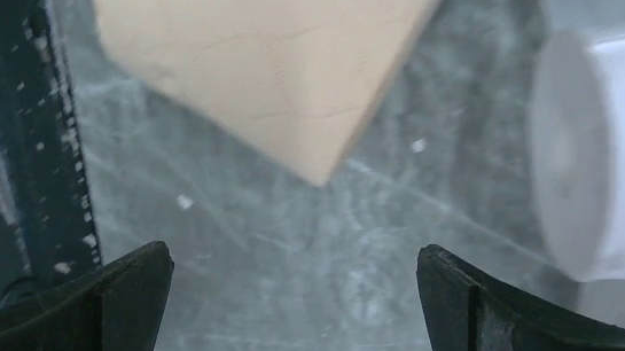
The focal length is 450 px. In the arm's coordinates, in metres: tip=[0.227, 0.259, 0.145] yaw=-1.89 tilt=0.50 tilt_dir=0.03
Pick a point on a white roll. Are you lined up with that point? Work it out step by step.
White roll: pixel (595, 154)
Where the gripper would land: (347, 136)
Error right in the image ≈ 0.099 m
Error up in the image ≈ 0.025 m (as if seen from straight overhead; perspective puts the point's pixel below the landing spot)
Image right, in the arm's axes = (cos(yaw), sin(yaw)) = (cos(-1.89), sin(-1.89)) = (-0.314, -0.949)
Image up, in the arm's axes = (-sin(yaw), cos(yaw)) = (0.949, -0.314)
Move = error right × image right + error up × image up = 0.099 × (-0.314, -0.949) + 0.025 × (0.949, -0.314) = (-0.007, -0.102) m
Target = tip + move = (0.227, 0.259) + (-0.007, -0.102) = (0.220, 0.157) m
Length of the move = √((-0.007)² + (-0.102)²) = 0.102 m
Lined up (within 0.02 m)? 0.102 ≥ 0.02, so no
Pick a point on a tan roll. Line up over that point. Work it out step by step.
Tan roll: pixel (268, 16)
Where the gripper would land: (347, 136)
Error right in the image ≈ -0.015 m
Error up in the image ≈ 0.071 m
Image right, in the arm's axes = (cos(yaw), sin(yaw)) = (cos(-1.89), sin(-1.89)) = (-0.314, -0.949)
Image up, in the arm's axes = (-sin(yaw), cos(yaw)) = (0.949, -0.314)
Move = error right × image right + error up × image up = -0.015 × (-0.314, -0.949) + 0.071 × (0.949, -0.314) = (0.072, -0.008) m
Target = tip + move = (0.227, 0.259) + (0.072, -0.008) = (0.299, 0.251) m
Length of the move = √(0.072² + (-0.008)²) = 0.072 m
Lined up before moving (within 0.02 m)? 0.072 ≥ 0.02, so no
